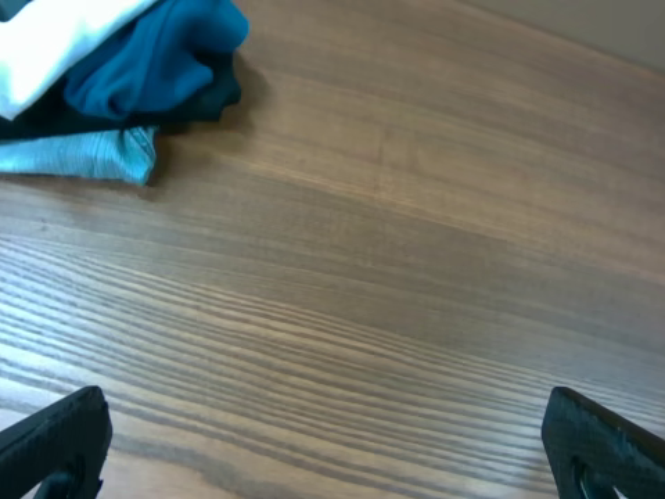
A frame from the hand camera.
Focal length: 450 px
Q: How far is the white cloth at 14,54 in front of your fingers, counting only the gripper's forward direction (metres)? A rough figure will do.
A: Roughly 0.23 m
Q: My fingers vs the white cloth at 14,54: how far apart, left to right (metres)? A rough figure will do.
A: 0.20 m left
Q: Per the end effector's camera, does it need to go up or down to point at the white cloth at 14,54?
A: Up
